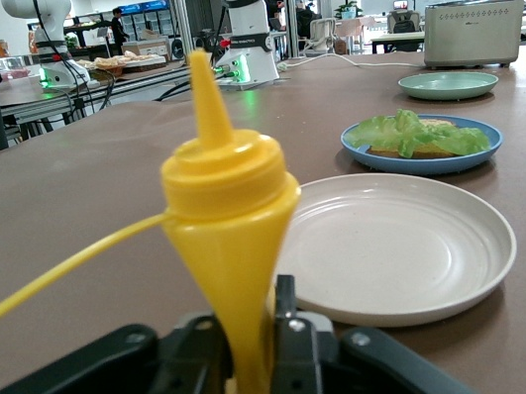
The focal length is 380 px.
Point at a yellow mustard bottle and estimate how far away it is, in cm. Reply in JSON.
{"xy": [231, 191], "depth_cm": 10.8}
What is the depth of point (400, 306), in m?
0.239
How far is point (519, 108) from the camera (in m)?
0.658
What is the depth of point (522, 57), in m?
1.193
